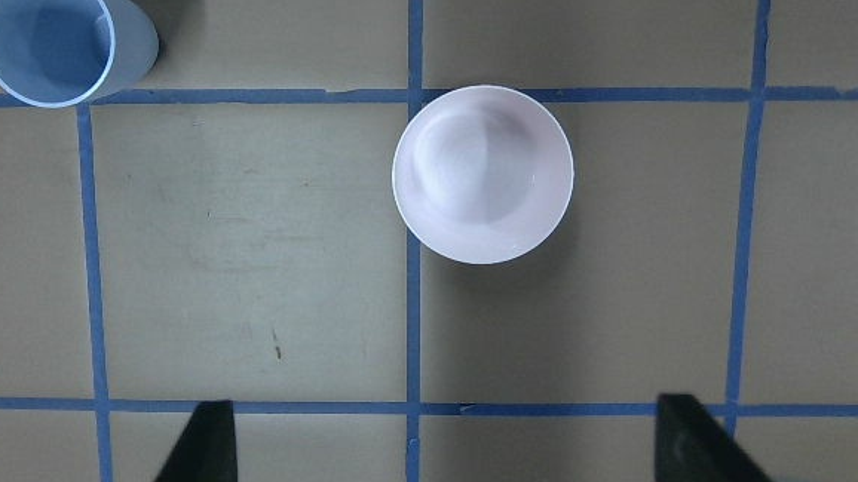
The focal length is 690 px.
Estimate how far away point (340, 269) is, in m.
0.507
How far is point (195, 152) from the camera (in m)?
0.497
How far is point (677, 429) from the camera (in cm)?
13.4
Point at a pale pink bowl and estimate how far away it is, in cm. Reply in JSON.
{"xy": [483, 174], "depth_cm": 49.0}
